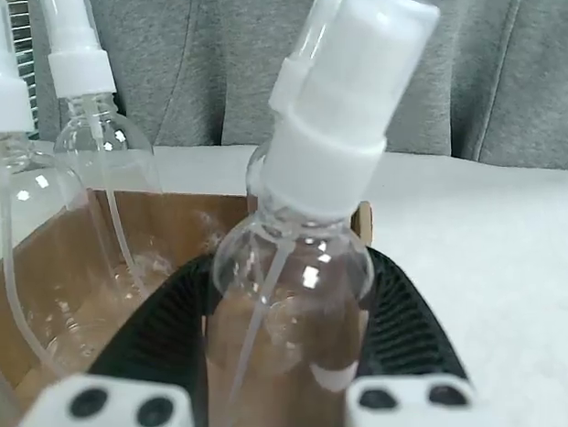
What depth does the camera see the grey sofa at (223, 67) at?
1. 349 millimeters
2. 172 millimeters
1. 349 millimeters
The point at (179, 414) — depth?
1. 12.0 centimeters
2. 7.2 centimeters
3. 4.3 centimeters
2. 7.2 centimeters
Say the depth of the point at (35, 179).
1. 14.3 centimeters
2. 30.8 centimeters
1. 14.3 centimeters
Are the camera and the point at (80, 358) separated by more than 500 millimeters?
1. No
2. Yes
1. No
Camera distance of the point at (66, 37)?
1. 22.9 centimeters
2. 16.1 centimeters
2. 16.1 centimeters
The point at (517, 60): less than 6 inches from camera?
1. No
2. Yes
1. No
